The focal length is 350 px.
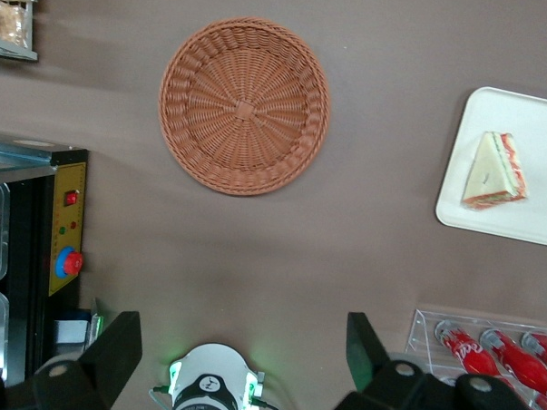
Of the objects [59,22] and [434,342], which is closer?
[59,22]

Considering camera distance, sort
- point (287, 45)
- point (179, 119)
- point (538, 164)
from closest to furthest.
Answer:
point (287, 45), point (179, 119), point (538, 164)

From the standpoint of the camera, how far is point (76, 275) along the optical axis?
691mm

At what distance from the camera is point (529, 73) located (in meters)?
0.643

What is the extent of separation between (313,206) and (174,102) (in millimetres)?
319

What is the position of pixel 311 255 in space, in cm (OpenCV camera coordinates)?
(7.7, 10.1, 70.8)

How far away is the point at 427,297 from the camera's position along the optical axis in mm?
727

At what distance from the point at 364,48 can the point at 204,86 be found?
0.971 ft

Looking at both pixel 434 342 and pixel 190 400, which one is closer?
pixel 190 400

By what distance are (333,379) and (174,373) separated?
34.0cm

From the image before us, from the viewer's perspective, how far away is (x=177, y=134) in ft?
2.045

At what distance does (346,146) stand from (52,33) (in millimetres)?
572

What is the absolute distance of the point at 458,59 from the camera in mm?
637

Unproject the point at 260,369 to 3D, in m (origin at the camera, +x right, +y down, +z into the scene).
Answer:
(-0.027, 0.356, 0.759)

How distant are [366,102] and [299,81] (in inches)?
5.15

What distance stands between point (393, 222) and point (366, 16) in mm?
384

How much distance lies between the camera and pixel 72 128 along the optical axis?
65.8cm

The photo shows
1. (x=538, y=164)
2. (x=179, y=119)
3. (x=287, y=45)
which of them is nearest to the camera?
(x=287, y=45)

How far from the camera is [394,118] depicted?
0.657 meters

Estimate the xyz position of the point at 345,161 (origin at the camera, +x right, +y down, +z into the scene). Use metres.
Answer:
(0.137, -0.082, 0.672)

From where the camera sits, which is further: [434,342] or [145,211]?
[434,342]

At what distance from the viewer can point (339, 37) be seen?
24.74 inches

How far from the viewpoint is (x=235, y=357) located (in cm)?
71.9
